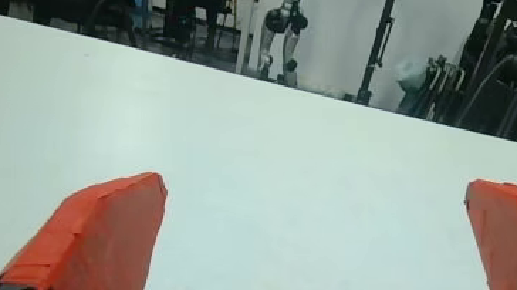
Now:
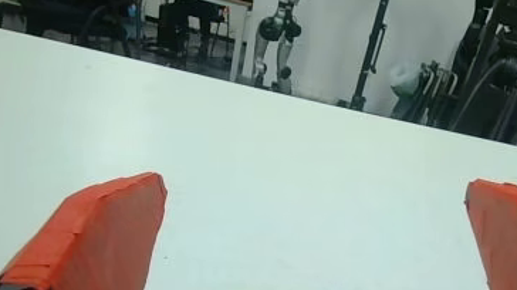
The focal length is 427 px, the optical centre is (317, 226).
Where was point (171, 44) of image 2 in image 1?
[177, 35]
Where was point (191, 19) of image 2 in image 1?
[197, 9]
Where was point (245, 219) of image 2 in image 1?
[245, 214]
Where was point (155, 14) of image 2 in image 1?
[162, 5]
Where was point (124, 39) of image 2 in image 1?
[130, 28]
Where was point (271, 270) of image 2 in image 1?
[270, 266]
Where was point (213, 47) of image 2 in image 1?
[220, 38]
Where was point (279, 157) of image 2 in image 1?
[281, 151]
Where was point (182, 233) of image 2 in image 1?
[182, 228]
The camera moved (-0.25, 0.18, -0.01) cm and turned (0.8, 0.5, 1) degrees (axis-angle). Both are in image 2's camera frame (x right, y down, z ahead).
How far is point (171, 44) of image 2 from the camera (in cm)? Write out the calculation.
In image 1: (177, 35)
Lens distortion: small
With the camera's turn undone = (177, 35) rotated by (-0.8, -0.5, -1) degrees = (170, 44)
Shift in x = 170 - 171 = -1 px, too small to triangulate
Estimated depth ≈ 330.0 cm
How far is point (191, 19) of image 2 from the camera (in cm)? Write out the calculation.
In image 1: (197, 9)
Lens distortion: small
With the camera's turn undone = (197, 9) rotated by (-0.8, -0.5, -1) degrees = (190, 18)
Shift in x = 190 - 191 = -1 px, too small to triangulate
Estimated depth ≈ 324.4 cm
